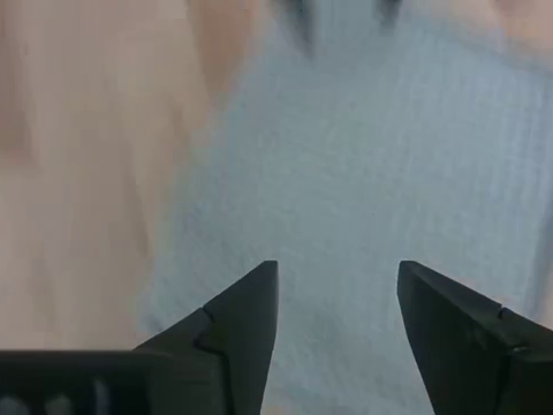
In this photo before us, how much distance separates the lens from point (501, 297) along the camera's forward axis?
0.564 feet

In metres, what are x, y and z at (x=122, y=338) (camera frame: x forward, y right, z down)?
(0.166, -0.066, 0.057)

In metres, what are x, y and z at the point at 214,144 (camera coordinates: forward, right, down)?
(0.189, -0.030, -0.031)

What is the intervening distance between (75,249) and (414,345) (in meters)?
0.151

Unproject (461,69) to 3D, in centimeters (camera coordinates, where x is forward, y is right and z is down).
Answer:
(20.4, 10.4, -7.8)

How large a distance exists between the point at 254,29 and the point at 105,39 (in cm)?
7.8

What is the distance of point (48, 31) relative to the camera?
20.4 cm

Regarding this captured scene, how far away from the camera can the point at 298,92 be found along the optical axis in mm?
198

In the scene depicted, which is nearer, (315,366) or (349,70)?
(315,366)

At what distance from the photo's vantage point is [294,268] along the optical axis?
17.5cm

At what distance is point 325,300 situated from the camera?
17.1 cm

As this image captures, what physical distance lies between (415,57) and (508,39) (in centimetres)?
6.0

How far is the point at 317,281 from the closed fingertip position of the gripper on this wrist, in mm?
67

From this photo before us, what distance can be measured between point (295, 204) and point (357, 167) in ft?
0.122

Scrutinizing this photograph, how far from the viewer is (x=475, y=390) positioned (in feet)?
0.213

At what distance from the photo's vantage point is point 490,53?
20.7cm

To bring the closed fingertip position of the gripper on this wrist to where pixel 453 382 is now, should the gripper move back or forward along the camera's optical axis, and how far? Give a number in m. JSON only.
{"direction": "back", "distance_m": 0.035}

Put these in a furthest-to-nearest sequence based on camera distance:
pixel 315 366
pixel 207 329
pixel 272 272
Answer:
pixel 315 366
pixel 272 272
pixel 207 329

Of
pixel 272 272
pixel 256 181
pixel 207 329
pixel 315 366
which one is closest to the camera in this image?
pixel 207 329

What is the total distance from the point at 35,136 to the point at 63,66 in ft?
0.131

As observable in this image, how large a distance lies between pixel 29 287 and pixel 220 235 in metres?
0.085

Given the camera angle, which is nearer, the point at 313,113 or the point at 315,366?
the point at 315,366

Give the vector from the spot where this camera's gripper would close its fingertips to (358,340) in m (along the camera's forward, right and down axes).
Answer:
(0.059, 0.019, 0.041)

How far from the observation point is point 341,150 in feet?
0.623

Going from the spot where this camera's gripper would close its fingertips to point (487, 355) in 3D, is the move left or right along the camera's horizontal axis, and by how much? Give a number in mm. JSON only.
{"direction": "right", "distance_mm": 17}

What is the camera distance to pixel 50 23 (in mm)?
205
